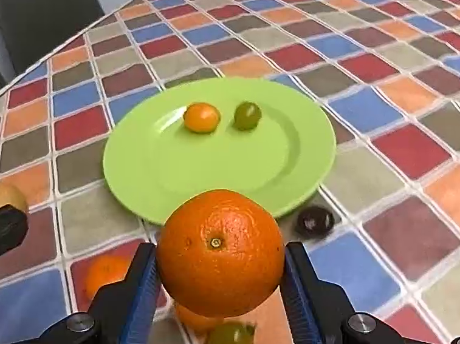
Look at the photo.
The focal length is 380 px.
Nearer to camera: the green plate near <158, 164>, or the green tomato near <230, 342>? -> The green tomato.
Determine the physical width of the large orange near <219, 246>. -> 3.8 cm.
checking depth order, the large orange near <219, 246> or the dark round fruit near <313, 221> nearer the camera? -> The large orange.
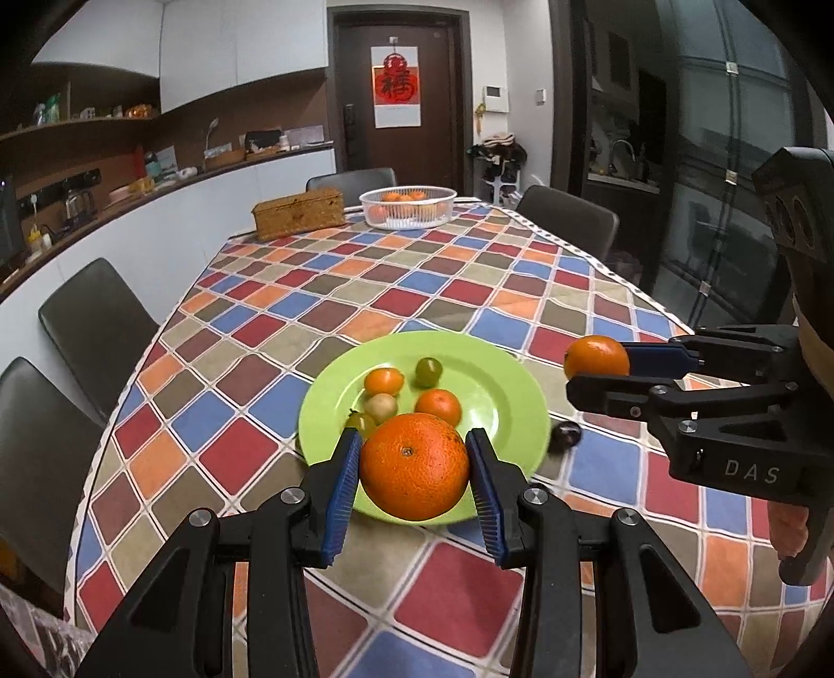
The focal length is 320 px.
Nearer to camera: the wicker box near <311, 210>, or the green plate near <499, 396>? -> The green plate.
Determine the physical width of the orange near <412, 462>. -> 3.7 cm.
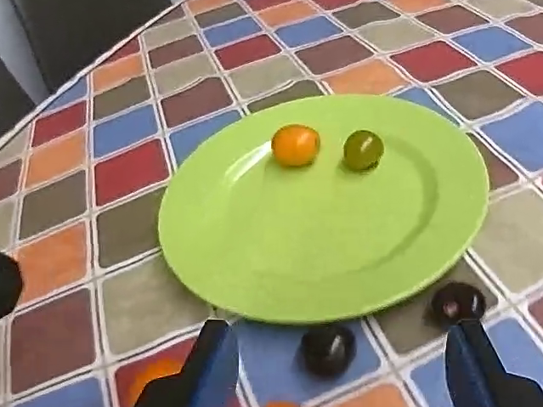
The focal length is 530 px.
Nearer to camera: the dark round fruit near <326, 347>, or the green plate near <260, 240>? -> The dark round fruit.
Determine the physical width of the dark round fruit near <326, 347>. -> 2.7 cm.
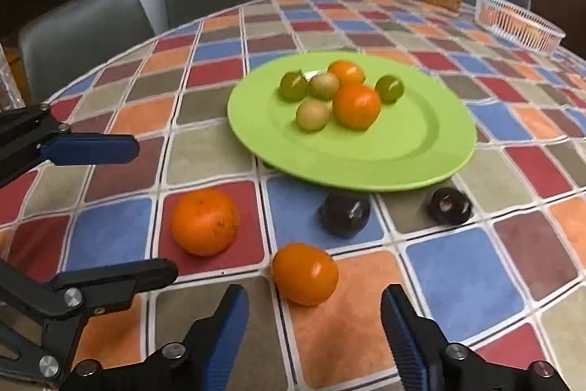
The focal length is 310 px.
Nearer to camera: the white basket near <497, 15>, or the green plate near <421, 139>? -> The green plate.
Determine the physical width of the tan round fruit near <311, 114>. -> 2.6 cm.
